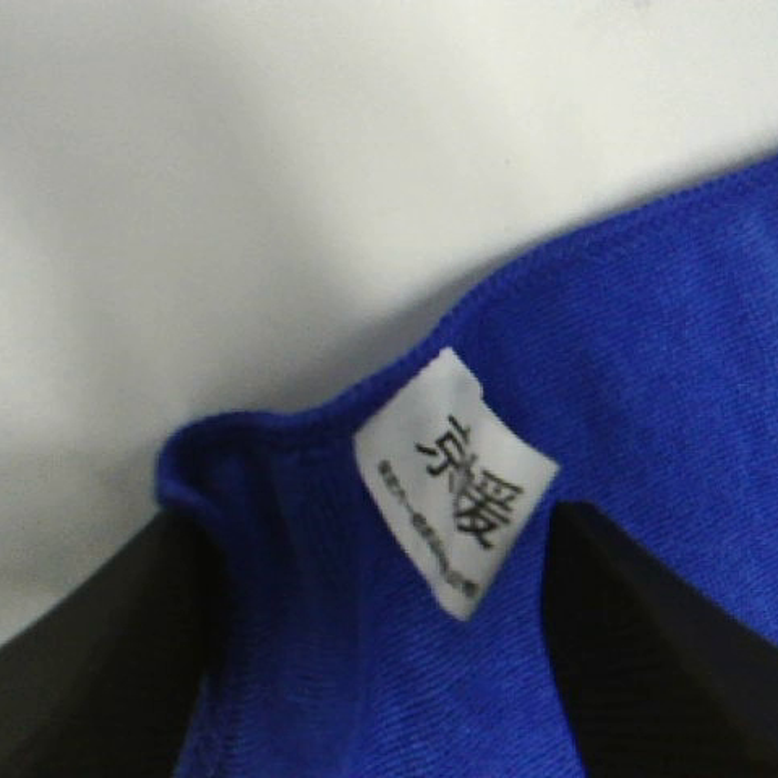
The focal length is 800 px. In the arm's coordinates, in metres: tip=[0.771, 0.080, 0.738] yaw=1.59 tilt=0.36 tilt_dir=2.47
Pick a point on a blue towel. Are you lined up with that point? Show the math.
Blue towel: pixel (689, 349)
Where the gripper would land: (359, 548)
Error right in the image ≈ 0.060 m
Error up in the image ≈ 0.032 m
Image right, in the arm's axes = (cos(yaw), sin(yaw)) = (cos(1.59), sin(1.59)) = (-0.019, 1.000)
Image up, in the arm's axes = (-sin(yaw), cos(yaw)) = (-1.000, -0.019)
Move = error right × image right + error up × image up = 0.060 × (-0.019, 1.000) + 0.032 × (-1.000, -0.019) = (-0.033, 0.059) m
New position = tip + move = (0.771, 0.080) + (-0.033, 0.059) = (0.738, 0.139) m
Distance to move = √((-0.033)² + 0.059²) = 0.068 m
Lined up (within 0.02 m)? 0.068 ≥ 0.02, so no
